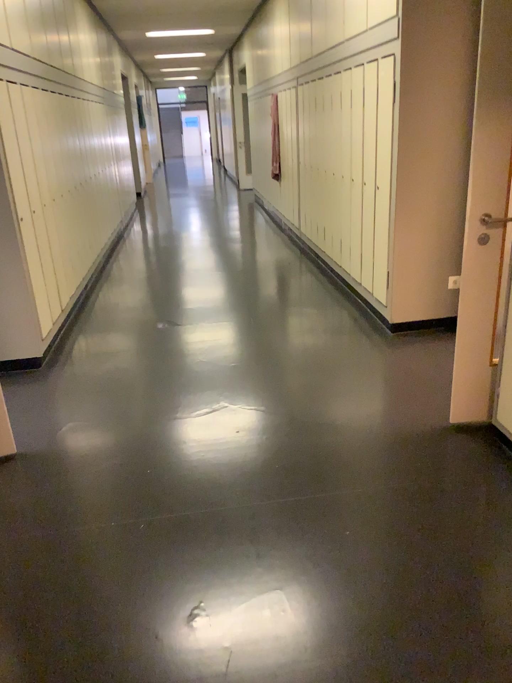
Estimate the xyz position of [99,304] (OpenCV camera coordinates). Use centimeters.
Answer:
(-137, -26, 497)

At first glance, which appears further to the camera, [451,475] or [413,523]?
[451,475]

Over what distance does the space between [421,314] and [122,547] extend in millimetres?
2614

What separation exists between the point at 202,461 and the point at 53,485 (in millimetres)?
664

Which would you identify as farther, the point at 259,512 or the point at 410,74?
the point at 410,74

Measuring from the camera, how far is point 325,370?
3.46m

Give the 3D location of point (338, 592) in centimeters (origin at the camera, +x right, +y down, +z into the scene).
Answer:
(27, 85, 185)

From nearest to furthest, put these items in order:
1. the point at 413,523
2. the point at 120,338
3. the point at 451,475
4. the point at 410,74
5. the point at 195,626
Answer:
the point at 195,626
the point at 413,523
the point at 451,475
the point at 410,74
the point at 120,338

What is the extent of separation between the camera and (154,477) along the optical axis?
251 centimetres

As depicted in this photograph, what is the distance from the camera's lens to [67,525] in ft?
7.33

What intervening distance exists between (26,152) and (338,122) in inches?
97.4

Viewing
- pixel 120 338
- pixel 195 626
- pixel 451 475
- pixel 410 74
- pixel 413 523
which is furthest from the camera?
pixel 120 338

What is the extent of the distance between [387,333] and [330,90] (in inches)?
87.8

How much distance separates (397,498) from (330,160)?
11.4 ft

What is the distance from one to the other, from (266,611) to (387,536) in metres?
0.55

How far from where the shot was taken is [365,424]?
2.84 meters

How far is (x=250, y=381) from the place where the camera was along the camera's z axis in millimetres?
3389

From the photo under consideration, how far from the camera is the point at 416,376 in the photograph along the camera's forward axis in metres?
3.30

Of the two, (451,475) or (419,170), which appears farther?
(419,170)

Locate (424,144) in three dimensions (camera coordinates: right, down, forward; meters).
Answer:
(1.06, -1.19, 3.53)

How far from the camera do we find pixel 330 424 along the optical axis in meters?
2.87

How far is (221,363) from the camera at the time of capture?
367cm

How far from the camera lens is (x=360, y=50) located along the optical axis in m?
4.03
